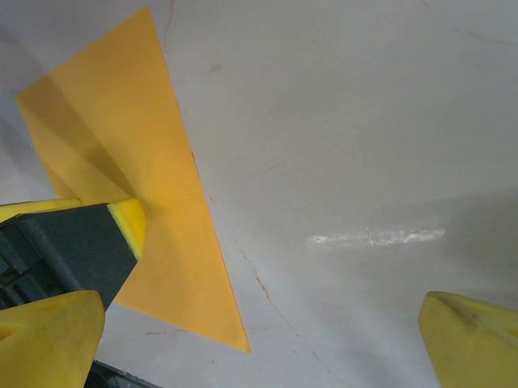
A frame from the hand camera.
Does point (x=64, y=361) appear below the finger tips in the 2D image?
Yes
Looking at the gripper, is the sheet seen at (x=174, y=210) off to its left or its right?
Left
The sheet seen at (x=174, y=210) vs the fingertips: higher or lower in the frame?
Higher
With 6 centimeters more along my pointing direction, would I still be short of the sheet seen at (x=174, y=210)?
Yes
